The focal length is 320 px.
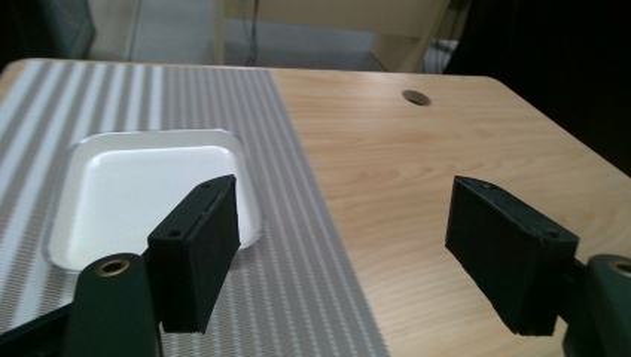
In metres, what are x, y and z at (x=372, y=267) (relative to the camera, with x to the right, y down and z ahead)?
(0.049, 0.076, 0.277)

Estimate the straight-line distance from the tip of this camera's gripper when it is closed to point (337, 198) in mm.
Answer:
214

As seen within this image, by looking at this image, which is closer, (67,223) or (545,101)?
(67,223)

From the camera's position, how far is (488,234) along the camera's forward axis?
0.082 meters

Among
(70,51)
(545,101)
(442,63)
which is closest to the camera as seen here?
(545,101)

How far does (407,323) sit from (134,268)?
0.760 feet

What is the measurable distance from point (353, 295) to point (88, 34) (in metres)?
1.886

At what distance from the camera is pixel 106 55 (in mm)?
1654

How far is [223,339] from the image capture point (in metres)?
0.212

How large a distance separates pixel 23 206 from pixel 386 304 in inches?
11.67

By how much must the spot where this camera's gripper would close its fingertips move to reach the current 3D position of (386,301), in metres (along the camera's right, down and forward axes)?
(0.047, 0.090, 0.143)

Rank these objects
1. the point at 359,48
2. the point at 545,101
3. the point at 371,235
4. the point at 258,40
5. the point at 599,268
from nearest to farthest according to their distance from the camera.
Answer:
1. the point at 599,268
2. the point at 371,235
3. the point at 545,101
4. the point at 258,40
5. the point at 359,48

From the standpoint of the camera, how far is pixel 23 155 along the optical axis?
11.31 inches

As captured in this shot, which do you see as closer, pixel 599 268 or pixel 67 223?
pixel 599 268

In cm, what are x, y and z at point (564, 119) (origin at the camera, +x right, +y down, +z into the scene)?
(90.0, -21.4, 115.7)

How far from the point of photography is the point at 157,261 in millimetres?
67

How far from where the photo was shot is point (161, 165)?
0.309 meters

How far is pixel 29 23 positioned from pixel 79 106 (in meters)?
0.986

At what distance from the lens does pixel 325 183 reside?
0.339 meters

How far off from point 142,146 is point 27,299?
0.511 ft

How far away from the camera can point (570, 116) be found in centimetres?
113.9

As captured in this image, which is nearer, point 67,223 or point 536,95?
point 67,223

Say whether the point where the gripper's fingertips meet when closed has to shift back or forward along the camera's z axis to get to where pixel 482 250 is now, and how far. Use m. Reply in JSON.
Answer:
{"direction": "back", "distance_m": 0.029}

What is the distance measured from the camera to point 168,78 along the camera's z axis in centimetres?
42.5

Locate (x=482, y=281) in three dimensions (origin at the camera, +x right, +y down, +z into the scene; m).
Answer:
(0.044, 0.027, 0.085)

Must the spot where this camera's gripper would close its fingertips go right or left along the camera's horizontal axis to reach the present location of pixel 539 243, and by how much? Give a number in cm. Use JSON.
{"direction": "right", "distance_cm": 3.6}

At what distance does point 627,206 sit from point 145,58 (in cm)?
195.9
